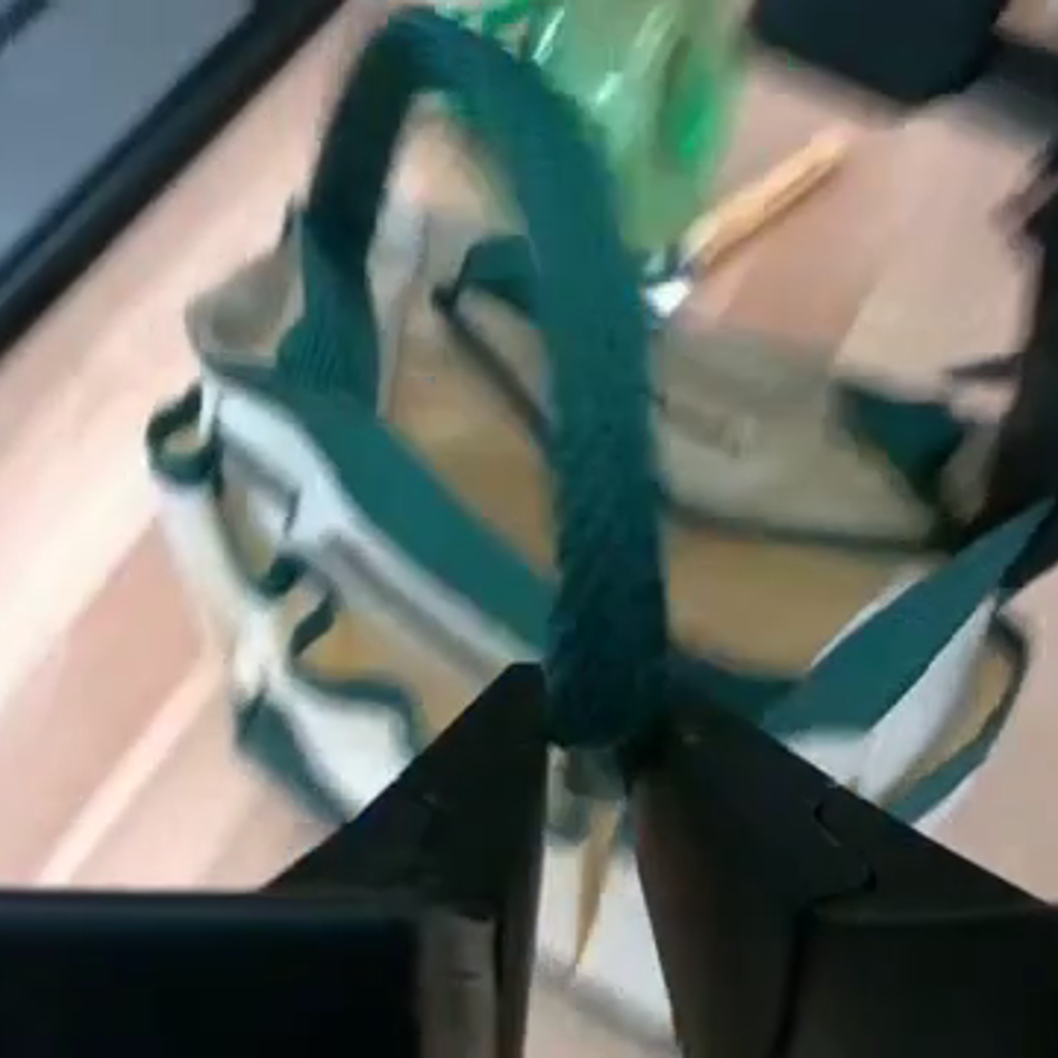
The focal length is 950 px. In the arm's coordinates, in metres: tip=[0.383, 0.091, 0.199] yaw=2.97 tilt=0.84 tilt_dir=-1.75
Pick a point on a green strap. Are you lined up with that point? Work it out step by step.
Green strap: pixel (615, 674)
Spot straight below the gripper: (578, 703)
Gap right in the picture ≈ 0.002 m
Gap up in the picture ≈ -0.003 m
Picture right, in the arm's axes = (cos(yaw), sin(yaw)) = (cos(2.97), sin(2.97)) = (-0.985, 0.171)
Picture up, in the arm's axes = (-sin(yaw), cos(yaw)) = (-0.171, -0.985)
Move = gap right · picture right + gap up · picture up = 0.002 · (-0.985, 0.171) + (-0.003) · (-0.171, -0.985) = (-0.001, 0.003) m
Target = tip + move = (0.383, 0.091) + (-0.001, 0.003) = (0.382, 0.094) m
Length of the move = √((-0.001)² + 0.003²) = 0.003 m
Lined up (within 0.02 m)? 0.003 < 0.02, so yes
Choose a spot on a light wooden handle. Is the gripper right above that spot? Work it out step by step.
Light wooden handle: pixel (753, 207)
Spot straight below the gripper: (578, 703)
Gap right in the picture ≈ 0.102 m
Gap up in the picture ≈ 0.277 m
Picture right, in the arm's axes = (cos(yaw), sin(yaw)) = (cos(2.97), sin(2.97)) = (-0.985, 0.171)
Picture up, in the arm's axes = (-sin(yaw), cos(yaw)) = (-0.171, -0.985)
Move = gap right · picture right + gap up · picture up = 0.102 · (-0.985, 0.171) + 0.277 · (-0.171, -0.985) = (-0.148, -0.255) m
Target = tip + move = (0.383, 0.091) + (-0.148, -0.255) = (0.235, -0.164) m
Length of the move = √((-0.148)² + (-0.255)²) = 0.295 m
Lined up (within 0.02 m)? 0.295 ≥ 0.02, so no
